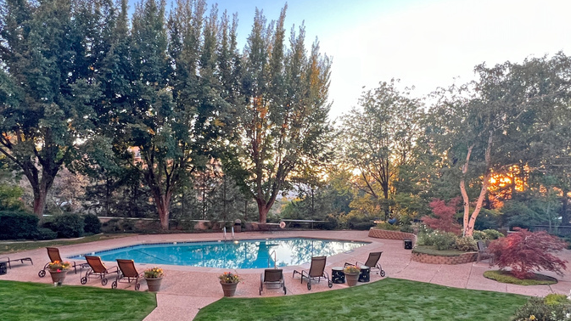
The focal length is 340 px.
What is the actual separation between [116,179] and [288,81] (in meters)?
13.5

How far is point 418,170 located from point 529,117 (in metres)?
9.14

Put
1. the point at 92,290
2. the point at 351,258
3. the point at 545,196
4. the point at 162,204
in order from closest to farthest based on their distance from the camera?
1. the point at 92,290
2. the point at 351,258
3. the point at 545,196
4. the point at 162,204

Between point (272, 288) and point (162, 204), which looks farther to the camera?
point (162, 204)

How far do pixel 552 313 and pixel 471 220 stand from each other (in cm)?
1172

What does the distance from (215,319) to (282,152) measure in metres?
18.4

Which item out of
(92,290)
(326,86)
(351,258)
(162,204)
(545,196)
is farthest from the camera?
(326,86)

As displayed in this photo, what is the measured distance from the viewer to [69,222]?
18248mm

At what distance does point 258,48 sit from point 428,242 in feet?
55.1

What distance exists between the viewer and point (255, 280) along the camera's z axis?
1007cm

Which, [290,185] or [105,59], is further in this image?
[290,185]

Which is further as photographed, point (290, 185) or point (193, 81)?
point (290, 185)

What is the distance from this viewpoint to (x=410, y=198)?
22565 millimetres

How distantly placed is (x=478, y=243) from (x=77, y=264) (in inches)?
615

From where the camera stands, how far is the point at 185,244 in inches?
739

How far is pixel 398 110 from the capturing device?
24.3 m

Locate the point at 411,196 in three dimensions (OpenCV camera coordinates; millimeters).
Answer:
(8821, 2561, 22706)

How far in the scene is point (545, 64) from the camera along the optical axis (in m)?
13.8

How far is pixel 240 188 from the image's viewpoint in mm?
24189

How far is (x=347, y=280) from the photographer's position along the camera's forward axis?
379 inches

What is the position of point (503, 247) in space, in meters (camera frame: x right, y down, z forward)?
(7.36, 2.94, 10.70)

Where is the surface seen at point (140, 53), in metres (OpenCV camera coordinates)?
(-7.78, -5.66, 19.31)

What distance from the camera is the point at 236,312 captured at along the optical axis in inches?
285
